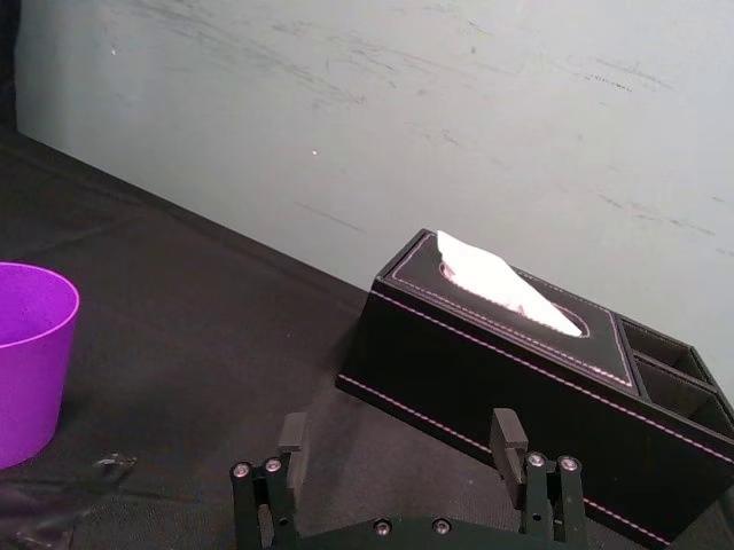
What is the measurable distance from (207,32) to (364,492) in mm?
706

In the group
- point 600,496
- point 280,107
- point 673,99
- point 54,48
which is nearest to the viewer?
point 600,496

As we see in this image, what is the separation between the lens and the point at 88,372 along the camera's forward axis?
0.889ft

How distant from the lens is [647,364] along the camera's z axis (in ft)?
1.010

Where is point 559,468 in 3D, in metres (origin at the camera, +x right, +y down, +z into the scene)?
(0.061, 0.061, 0.147)

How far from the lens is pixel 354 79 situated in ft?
2.089

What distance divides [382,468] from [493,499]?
0.075m

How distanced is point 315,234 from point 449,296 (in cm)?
48.0

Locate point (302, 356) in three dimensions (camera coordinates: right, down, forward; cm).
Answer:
(-5.3, 5.7, 34.6)

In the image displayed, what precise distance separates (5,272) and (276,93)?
548 millimetres

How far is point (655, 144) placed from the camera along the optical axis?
1.793 ft

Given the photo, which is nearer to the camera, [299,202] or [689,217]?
[689,217]

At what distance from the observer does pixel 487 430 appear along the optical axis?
0.297 m

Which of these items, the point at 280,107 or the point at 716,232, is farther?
the point at 280,107

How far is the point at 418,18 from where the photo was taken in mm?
583

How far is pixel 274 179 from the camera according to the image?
734 millimetres

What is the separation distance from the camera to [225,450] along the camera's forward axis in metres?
0.255

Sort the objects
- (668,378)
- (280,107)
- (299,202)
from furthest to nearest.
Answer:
(299,202), (280,107), (668,378)

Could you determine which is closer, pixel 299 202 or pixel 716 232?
pixel 716 232

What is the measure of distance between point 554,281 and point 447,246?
15.08 inches

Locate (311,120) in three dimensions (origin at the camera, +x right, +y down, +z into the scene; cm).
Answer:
(-9.1, -24.4, 67.9)

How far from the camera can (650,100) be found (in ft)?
1.746

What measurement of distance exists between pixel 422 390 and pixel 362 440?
0.051 metres
